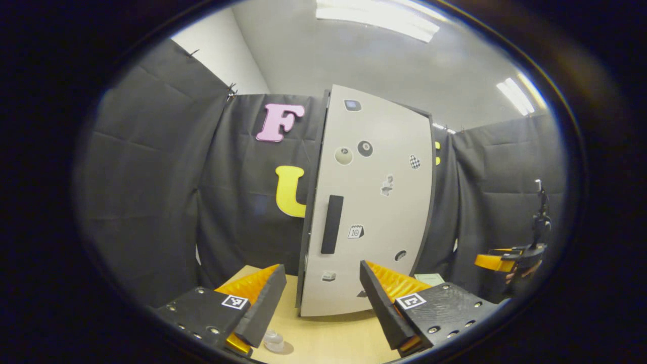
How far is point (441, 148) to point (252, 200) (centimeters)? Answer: I get 89.3 cm.
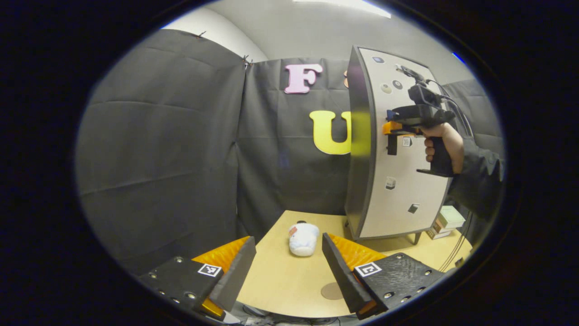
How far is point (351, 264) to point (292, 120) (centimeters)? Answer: I get 70.8 cm.
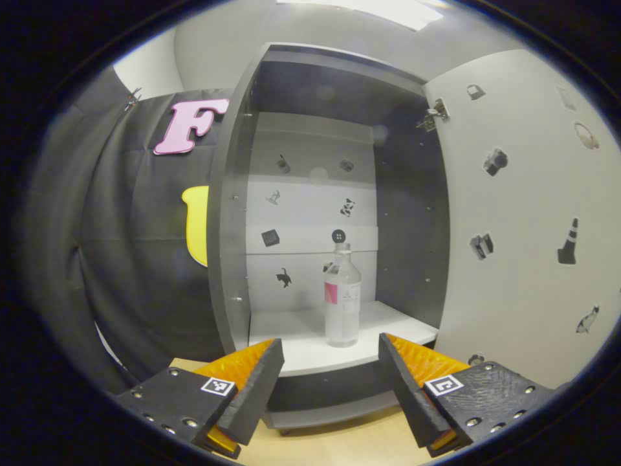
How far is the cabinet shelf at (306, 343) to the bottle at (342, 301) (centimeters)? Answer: I get 4.1 cm.
